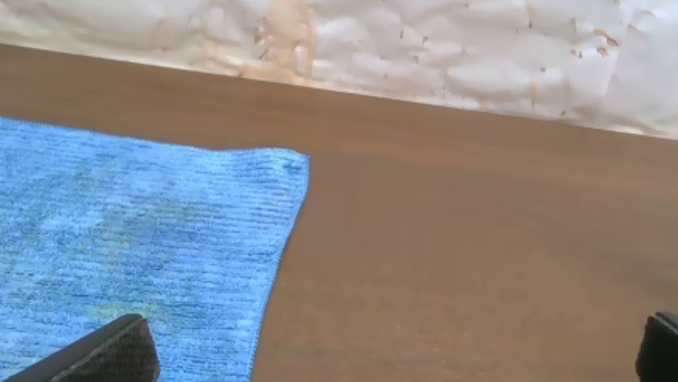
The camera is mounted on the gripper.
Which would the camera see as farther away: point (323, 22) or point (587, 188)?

point (323, 22)

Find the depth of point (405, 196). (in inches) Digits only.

17

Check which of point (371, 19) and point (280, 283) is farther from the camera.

point (371, 19)

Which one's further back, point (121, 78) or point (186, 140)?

point (121, 78)

